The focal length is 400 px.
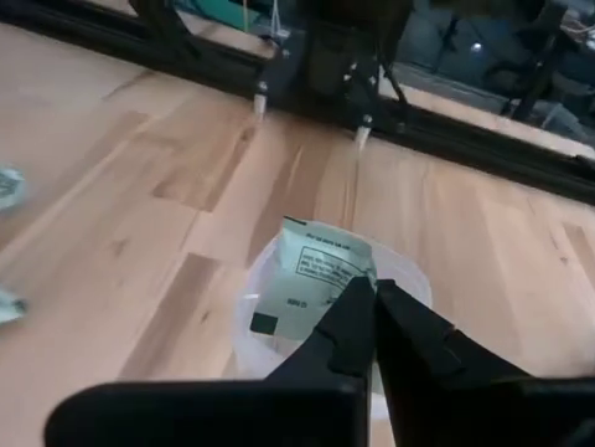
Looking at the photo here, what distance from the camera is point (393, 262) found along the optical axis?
19.9 centimetres

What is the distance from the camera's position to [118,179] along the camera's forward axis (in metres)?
0.29

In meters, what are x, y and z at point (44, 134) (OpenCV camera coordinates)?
(-0.179, -0.063, 0.305)

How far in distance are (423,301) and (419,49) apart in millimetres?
3365

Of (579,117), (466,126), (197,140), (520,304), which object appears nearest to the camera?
(520,304)

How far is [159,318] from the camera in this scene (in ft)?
0.70

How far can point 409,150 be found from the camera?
1.360 feet

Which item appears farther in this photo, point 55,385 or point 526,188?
point 526,188

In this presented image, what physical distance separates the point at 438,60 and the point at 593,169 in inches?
118.27

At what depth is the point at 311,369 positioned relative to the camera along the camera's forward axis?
2.40 inches

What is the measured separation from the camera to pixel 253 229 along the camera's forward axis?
0.28 metres

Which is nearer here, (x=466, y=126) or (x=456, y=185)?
(x=456, y=185)

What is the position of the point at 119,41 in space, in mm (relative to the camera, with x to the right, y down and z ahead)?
(-174, -179, 416)

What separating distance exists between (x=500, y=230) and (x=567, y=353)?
122 mm

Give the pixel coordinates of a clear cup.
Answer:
(413, 288)

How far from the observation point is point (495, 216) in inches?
14.06

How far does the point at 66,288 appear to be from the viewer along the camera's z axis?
0.22 meters

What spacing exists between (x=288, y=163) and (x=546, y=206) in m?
0.27
